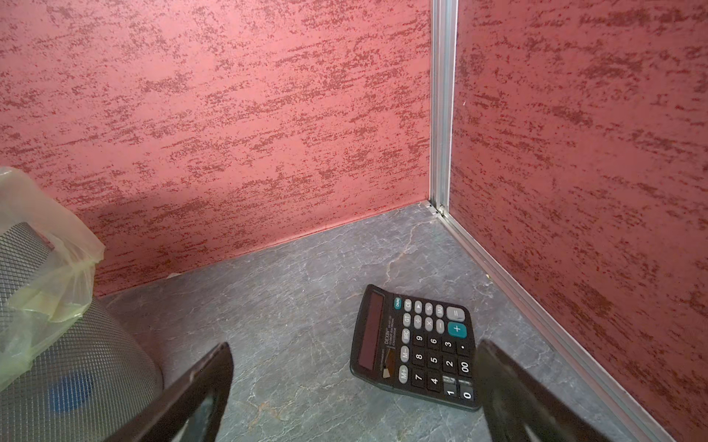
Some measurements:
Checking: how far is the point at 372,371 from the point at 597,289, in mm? Around 281 mm, point to point.
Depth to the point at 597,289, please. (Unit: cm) The point at 597,289 sits about 29.3 cm away.
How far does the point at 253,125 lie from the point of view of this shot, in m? Around 0.443 m.
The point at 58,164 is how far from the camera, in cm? It's 40.5 cm away.
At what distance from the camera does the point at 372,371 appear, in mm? Somewhere near 284 mm.
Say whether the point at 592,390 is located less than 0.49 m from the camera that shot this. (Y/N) Y
